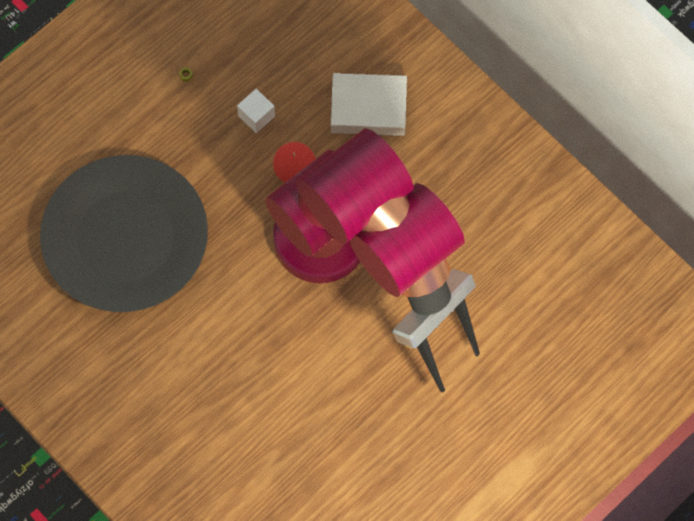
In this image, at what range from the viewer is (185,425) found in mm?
3298

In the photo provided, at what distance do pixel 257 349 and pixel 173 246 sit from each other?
8.34 inches

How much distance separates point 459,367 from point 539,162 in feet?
1.182

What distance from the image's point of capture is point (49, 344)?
3341mm

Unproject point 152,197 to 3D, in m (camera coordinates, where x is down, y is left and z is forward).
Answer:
(-0.098, 0.303, 3.417)

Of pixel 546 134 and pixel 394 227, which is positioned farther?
pixel 546 134

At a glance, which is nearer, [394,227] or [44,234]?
[394,227]

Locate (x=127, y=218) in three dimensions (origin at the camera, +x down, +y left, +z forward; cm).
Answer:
(-6.5, 34.0, 340.6)

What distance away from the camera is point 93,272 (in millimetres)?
3376

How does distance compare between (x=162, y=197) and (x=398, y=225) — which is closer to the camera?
(x=398, y=225)

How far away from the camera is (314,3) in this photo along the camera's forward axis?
3.537 m

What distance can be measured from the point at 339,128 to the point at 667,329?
59.7 centimetres

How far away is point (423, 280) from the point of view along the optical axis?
304.4cm

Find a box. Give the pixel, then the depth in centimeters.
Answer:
(369, 103), 344.2 centimeters

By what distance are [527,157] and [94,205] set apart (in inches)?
26.75

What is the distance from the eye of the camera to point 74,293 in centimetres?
334.6

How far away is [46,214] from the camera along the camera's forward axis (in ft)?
11.117

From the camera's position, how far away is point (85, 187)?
3.414 metres
